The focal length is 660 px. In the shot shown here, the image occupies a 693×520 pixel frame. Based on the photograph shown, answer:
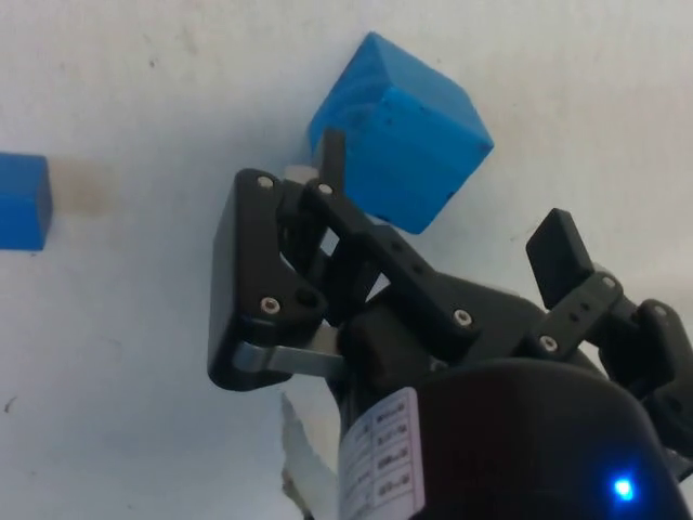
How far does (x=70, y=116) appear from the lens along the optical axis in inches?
10.53

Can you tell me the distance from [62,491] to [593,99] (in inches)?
15.57

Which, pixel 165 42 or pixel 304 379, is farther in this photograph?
pixel 304 379

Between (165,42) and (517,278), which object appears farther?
(517,278)

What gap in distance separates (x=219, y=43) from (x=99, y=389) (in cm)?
21.5

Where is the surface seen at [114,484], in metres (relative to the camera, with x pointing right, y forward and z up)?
(-0.155, 0.439, -0.141)

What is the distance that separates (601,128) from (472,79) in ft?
0.230

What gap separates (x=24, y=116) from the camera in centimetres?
26.5

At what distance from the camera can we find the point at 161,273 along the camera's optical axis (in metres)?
0.327

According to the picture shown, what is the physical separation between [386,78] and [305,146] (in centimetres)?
7.0

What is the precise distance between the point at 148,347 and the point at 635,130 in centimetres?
26.9

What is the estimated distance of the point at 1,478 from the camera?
0.418 meters

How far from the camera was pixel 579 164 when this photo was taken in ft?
1.042

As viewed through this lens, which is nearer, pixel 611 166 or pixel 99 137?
pixel 99 137

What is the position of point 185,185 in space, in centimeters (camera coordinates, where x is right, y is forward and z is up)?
(-7.3, 29.6, 3.9)

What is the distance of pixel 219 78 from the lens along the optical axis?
0.266 meters

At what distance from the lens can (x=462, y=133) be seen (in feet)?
0.782

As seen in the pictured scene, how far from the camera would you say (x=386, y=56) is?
245mm

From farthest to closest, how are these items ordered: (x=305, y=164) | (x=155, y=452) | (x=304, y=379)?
(x=155, y=452)
(x=304, y=379)
(x=305, y=164)

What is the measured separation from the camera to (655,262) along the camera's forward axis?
1.207 ft

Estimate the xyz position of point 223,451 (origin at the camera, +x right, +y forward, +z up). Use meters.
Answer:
(-0.081, 0.431, -0.117)

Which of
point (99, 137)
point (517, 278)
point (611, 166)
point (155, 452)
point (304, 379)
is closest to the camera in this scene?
point (99, 137)

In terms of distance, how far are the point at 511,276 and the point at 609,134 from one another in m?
0.090
